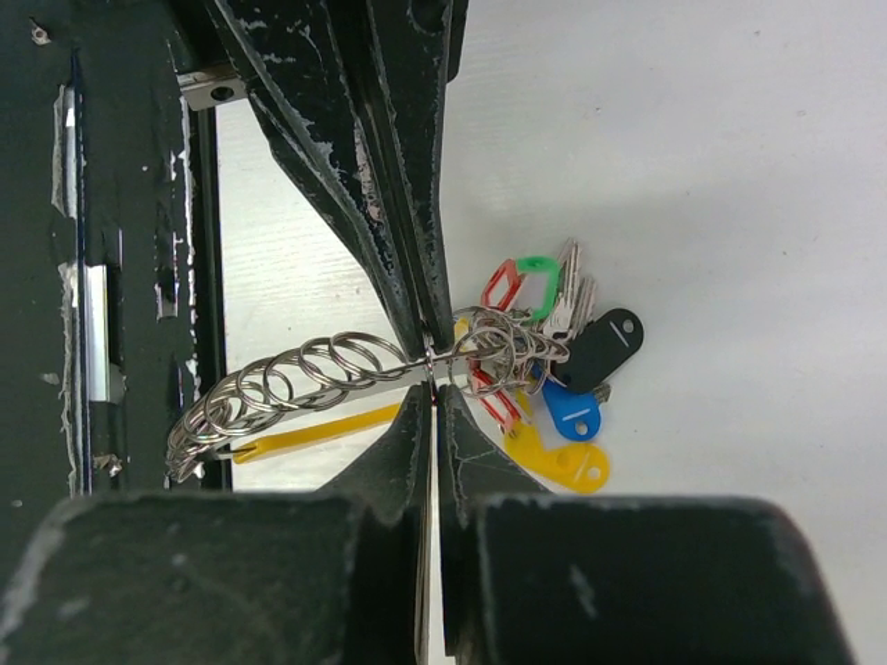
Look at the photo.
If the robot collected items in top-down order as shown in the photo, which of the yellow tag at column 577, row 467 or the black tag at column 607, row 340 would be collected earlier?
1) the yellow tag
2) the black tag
2
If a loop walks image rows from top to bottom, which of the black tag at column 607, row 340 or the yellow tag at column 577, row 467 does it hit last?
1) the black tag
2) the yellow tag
2
